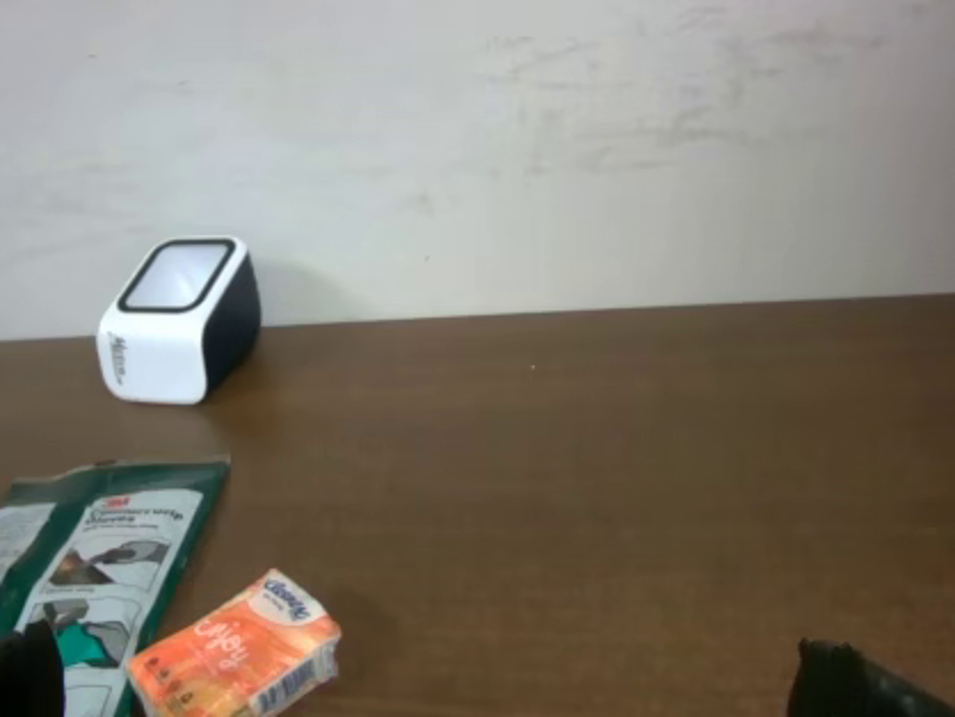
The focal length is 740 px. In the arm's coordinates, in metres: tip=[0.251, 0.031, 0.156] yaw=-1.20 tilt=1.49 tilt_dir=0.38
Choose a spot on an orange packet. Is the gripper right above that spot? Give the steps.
Orange packet: at (218, 677)
Where the gripper would land: below the image
Error right in the image ~ -0.090 m
Error up in the image ~ 0.129 m
Image right, in the arm's axes = (cos(yaw), sin(yaw)) = (cos(-1.20), sin(-1.20)) = (0.362, -0.932)
Image up, in the arm's axes = (-sin(yaw), cos(yaw)) = (0.932, 0.362)
Move = error right * image right + error up * image up = -0.090 * (0.362, -0.932) + 0.129 * (0.932, 0.362) = (0.088, 0.131) m
New position = tip + move = (0.251, 0.031) + (0.088, 0.131) = (0.339, 0.162) m
Distance to move = sqrt(0.088**2 + 0.131**2) = 0.158 m
Lined up (within 0.02 m)? 0.158 >= 0.02, so no
